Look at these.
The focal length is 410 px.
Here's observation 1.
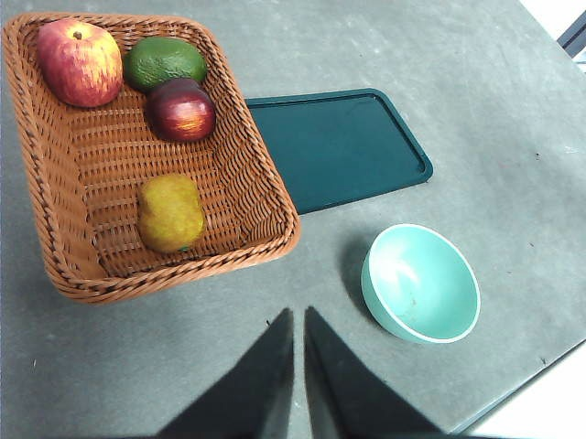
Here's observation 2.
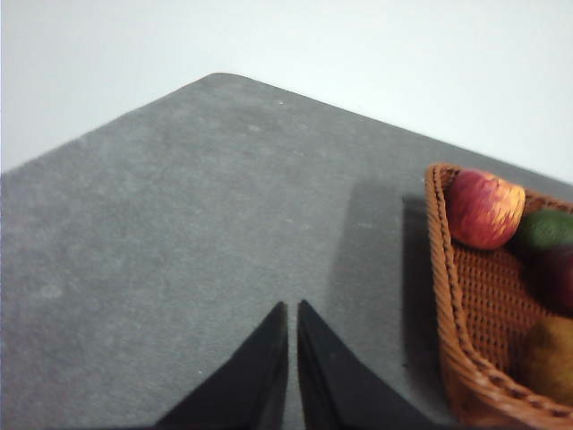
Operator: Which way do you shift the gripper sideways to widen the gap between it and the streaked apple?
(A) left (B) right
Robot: A
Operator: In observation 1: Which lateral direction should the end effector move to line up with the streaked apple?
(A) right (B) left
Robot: B
